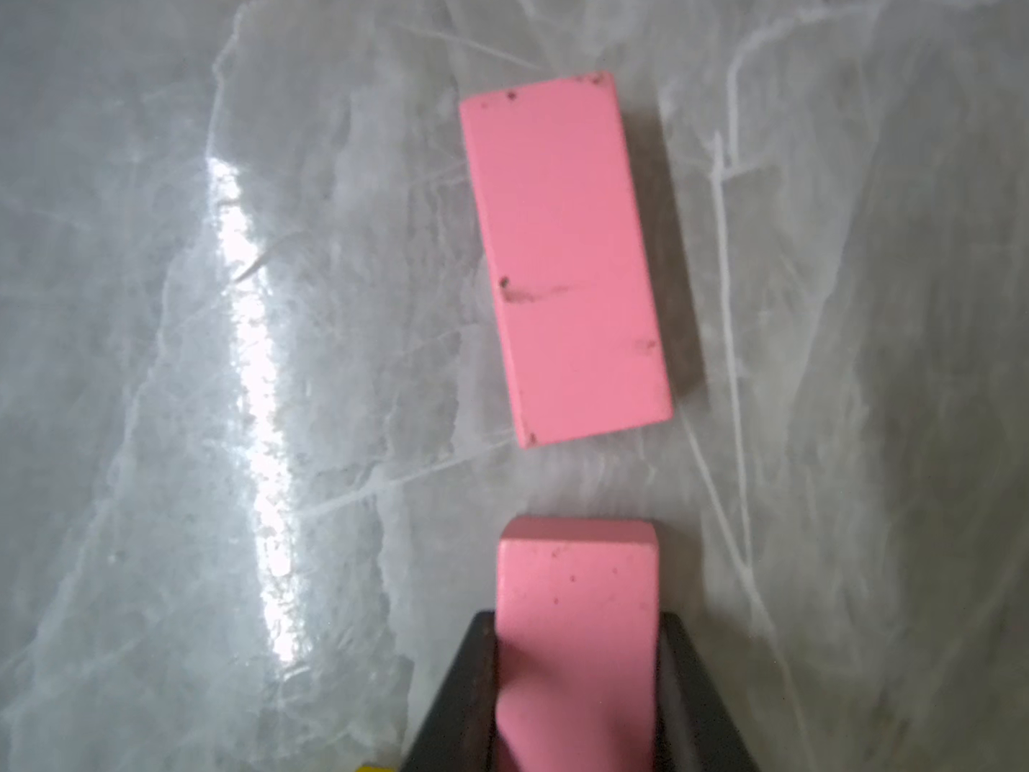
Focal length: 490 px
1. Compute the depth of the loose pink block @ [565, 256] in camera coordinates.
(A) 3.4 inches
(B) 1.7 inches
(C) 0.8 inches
(A) 3.4 inches
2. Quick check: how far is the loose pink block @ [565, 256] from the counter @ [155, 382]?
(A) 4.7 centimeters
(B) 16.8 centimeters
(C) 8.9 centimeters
(C) 8.9 centimeters
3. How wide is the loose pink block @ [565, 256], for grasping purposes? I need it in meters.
0.028 meters.
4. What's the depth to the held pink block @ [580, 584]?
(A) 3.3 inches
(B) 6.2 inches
(A) 3.3 inches
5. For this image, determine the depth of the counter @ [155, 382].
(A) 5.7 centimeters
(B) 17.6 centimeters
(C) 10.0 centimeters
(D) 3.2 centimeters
(C) 10.0 centimeters
